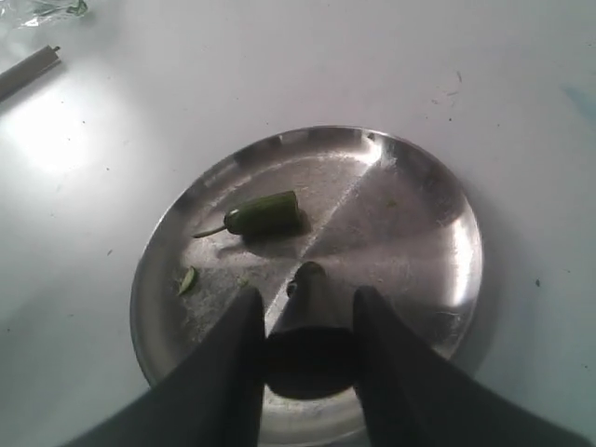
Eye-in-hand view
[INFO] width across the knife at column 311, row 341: 0.9 in
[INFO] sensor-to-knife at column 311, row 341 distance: 4.2 in
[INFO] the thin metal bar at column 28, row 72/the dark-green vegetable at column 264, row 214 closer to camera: The dark-green vegetable
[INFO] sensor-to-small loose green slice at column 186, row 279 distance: 13.6 in
